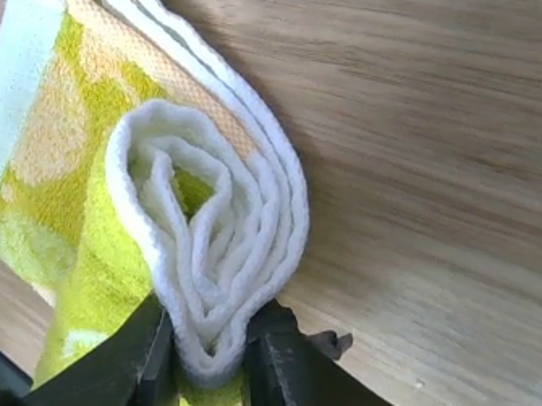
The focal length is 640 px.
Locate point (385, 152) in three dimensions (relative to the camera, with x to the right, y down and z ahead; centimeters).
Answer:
(2.2, -1.0, 12.5)

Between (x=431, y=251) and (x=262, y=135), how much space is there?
43mm

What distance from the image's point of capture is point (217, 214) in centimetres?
13.3

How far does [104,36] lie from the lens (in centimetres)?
14.5

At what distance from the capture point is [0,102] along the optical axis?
0.575ft

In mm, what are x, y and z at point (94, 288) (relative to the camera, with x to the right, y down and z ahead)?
(-46, 22, 162)

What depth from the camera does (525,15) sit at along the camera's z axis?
0.319ft

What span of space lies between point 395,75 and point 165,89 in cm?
5.4

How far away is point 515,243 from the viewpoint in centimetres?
11.6

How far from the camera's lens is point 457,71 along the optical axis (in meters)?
0.11

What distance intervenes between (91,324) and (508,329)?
104 millimetres

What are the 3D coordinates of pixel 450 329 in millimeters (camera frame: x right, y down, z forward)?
(37, 26, 134)

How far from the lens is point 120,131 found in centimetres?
13.4

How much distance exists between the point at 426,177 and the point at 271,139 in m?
0.04

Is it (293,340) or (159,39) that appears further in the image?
(159,39)

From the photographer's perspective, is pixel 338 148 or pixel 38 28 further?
pixel 38 28

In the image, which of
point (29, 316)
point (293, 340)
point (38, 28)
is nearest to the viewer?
point (293, 340)

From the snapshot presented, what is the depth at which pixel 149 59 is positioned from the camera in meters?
0.14

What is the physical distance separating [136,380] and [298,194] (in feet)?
0.21

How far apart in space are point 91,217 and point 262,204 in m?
0.05

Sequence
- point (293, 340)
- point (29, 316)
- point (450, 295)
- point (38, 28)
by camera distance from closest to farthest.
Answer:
point (293, 340)
point (450, 295)
point (38, 28)
point (29, 316)

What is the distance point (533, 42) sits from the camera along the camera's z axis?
9.8 cm

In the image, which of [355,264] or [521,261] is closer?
[521,261]
